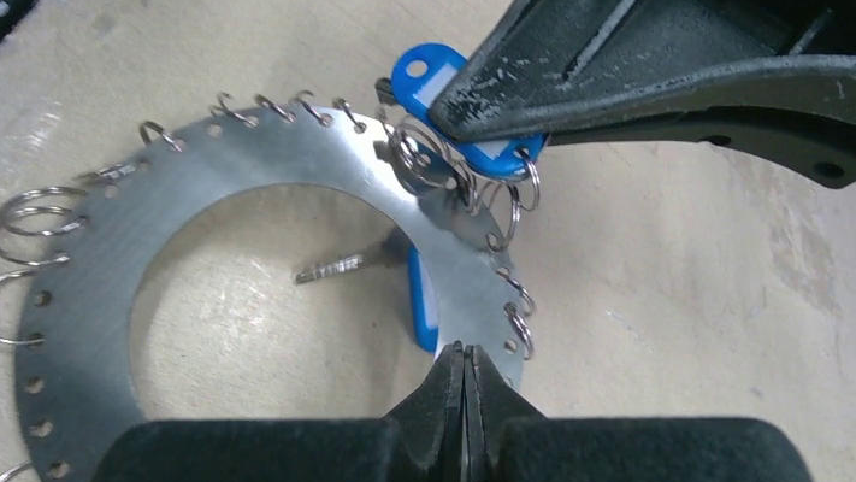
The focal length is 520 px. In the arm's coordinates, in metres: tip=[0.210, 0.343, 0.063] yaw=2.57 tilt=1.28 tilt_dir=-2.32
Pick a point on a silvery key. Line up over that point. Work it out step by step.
Silvery key: at (338, 268)
Going straight down, the gripper lands at: (388, 369)
Offset right in the image ≈ -0.022 m
Offset up in the image ≈ 0.036 m
Image right, in the arm's axes = (cos(yaw), sin(yaw)) = (cos(2.57), sin(2.57)) = (-0.841, 0.541)
Image up, in the arm's axes = (-sin(yaw), cos(yaw)) = (-0.541, -0.841)
Move = offset right × image right + offset up × image up = -0.022 × (-0.841, 0.541) + 0.036 × (-0.541, -0.841) = (-0.001, -0.042) m
Goal = tip + move = (0.210, 0.343) + (-0.001, -0.042) = (0.209, 0.301) m
Length of the move = √((-0.001)² + (-0.042)²) = 0.042 m
Lined up to begin with (within 0.02 m)? 0.042 ≥ 0.02, so no
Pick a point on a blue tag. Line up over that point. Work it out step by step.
Blue tag: at (423, 305)
Going straight down, the gripper lands at: (388, 369)
Offset right in the image ≈ 0.007 m
Offset up in the image ≈ 0.022 m
Image right, in the arm's axes = (cos(yaw), sin(yaw)) = (cos(2.57), sin(2.57)) = (-0.841, 0.541)
Image up, in the arm's axes = (-sin(yaw), cos(yaw)) = (-0.541, -0.841)
Move = offset right × image right + offset up × image up = 0.007 × (-0.841, 0.541) + 0.022 × (-0.541, -0.841) = (-0.018, -0.015) m
Goal = tip + move = (0.210, 0.343) + (-0.018, -0.015) = (0.192, 0.328) m
Length of the move = √((-0.018)² + (-0.015)²) = 0.023 m
Lined up to begin with (within 0.02 m)? 0.023 ≥ 0.02, so no
